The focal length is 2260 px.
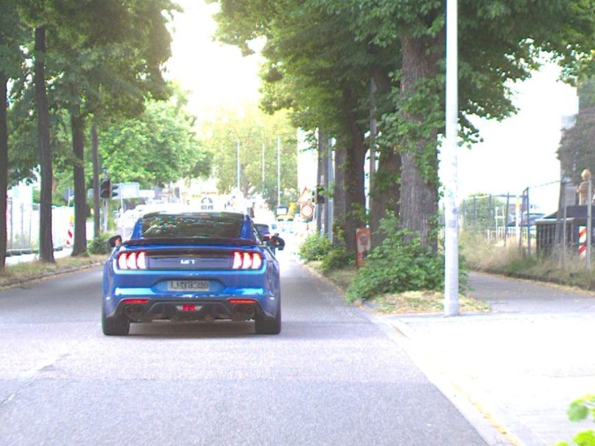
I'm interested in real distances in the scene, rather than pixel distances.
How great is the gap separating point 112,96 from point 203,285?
52130 mm

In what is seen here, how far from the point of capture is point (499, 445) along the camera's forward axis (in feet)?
44.3

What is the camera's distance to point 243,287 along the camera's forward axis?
2301 cm

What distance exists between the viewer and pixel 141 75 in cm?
7551

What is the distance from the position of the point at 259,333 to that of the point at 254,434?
911cm

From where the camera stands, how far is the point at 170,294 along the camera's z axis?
2298 cm

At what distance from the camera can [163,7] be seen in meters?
63.6

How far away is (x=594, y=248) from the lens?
1965 inches

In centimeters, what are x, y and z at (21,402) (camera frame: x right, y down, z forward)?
(-195, 126, 1593)

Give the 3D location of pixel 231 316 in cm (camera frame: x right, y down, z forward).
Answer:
(-71, 99, 2397)

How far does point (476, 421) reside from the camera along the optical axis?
1492 cm

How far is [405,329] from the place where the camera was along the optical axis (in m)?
25.7

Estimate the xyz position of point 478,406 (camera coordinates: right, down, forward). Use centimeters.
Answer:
(129, 130, 1608)

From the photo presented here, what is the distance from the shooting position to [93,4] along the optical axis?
54724 mm
